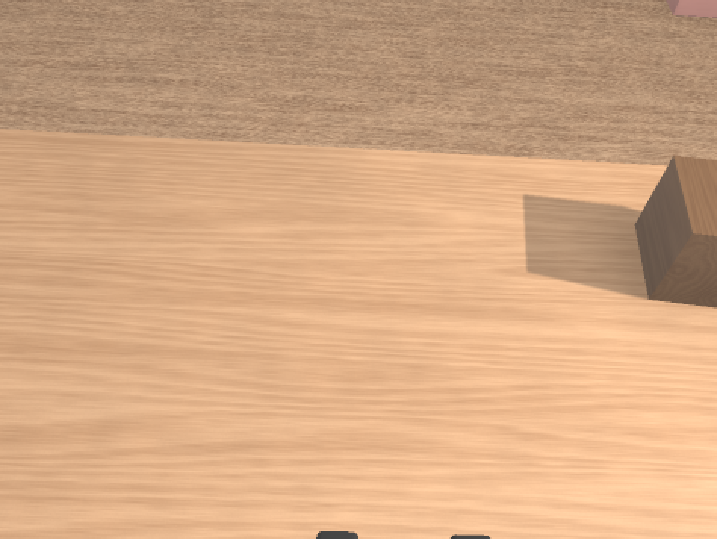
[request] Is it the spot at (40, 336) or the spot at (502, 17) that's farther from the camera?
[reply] The spot at (502, 17)
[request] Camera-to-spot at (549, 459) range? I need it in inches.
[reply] 12.0 in
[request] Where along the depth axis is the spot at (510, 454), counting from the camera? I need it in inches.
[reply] 12.0 in
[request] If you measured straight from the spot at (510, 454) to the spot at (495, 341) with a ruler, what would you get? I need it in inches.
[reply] 2.3 in
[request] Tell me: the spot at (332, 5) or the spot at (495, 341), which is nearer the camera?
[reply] The spot at (495, 341)
